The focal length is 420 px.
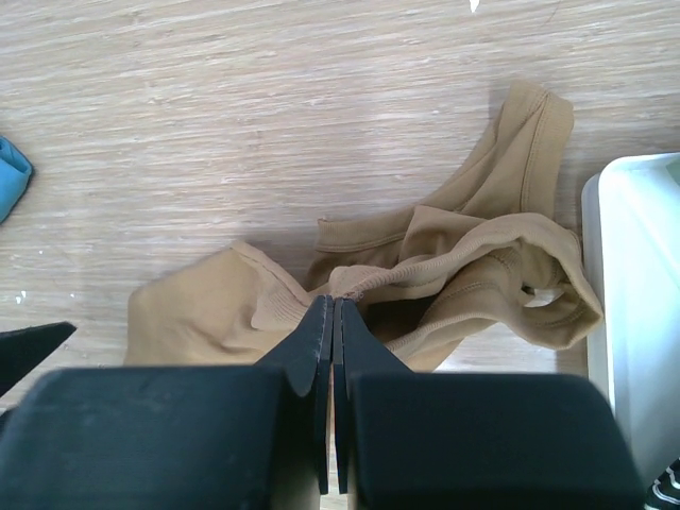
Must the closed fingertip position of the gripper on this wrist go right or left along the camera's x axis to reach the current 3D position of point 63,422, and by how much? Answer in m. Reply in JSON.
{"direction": "left", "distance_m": 0.019}

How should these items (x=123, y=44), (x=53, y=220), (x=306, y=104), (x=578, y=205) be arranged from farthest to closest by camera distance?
1. (x=53, y=220)
2. (x=123, y=44)
3. (x=306, y=104)
4. (x=578, y=205)

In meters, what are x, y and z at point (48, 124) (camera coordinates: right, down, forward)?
(-0.302, -0.133, 0.423)

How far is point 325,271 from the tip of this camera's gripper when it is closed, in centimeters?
19.1

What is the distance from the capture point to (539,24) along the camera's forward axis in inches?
11.94

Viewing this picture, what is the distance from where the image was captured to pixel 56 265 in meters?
0.428

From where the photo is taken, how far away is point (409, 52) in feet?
1.077

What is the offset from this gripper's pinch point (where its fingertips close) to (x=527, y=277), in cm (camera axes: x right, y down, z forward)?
(12.7, -0.2, 12.8)

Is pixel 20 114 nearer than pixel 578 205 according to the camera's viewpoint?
No

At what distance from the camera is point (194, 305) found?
376 millimetres

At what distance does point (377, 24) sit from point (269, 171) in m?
0.149

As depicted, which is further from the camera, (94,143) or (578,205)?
(94,143)

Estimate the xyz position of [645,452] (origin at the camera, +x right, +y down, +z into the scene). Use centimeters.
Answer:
(20.4, 13.3, 27.7)

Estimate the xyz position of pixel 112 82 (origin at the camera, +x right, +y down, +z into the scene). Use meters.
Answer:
(-0.224, -0.168, 0.401)

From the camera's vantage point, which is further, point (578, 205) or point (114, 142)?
point (114, 142)

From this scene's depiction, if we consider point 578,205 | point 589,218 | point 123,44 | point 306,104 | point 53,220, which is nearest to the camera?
point 589,218

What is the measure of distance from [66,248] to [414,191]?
35.6 centimetres

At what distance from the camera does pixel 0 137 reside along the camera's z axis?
431 millimetres

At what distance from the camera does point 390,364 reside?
85 millimetres

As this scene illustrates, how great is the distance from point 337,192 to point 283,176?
51 mm

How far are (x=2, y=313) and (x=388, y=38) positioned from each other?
0.486m

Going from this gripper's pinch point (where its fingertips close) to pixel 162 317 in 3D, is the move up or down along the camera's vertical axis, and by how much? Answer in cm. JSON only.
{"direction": "down", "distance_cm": 4.0}

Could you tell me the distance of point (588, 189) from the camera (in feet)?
0.875

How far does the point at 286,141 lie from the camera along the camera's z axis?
358 mm

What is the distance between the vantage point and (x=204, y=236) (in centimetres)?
38.2

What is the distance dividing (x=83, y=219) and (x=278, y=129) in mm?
227

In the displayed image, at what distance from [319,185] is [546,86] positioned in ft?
0.618
